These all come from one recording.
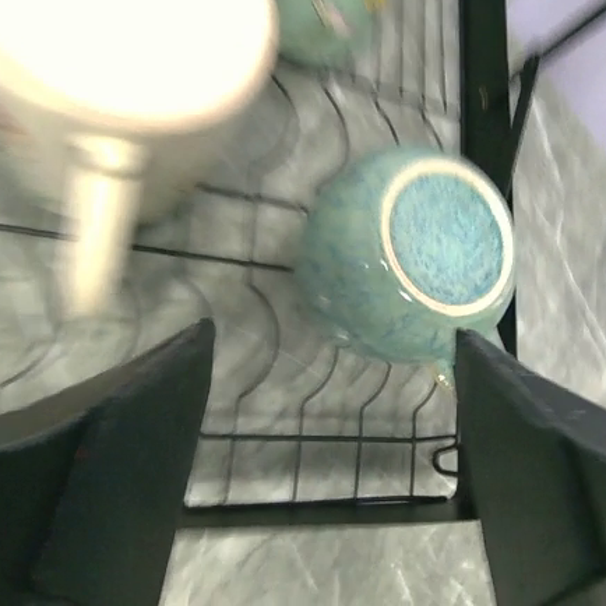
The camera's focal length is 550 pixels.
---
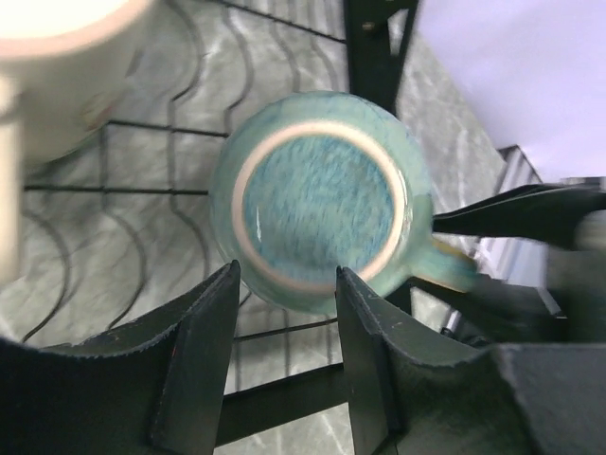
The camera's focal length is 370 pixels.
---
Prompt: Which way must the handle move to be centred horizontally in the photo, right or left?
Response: left

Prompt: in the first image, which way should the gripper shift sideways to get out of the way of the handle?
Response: right

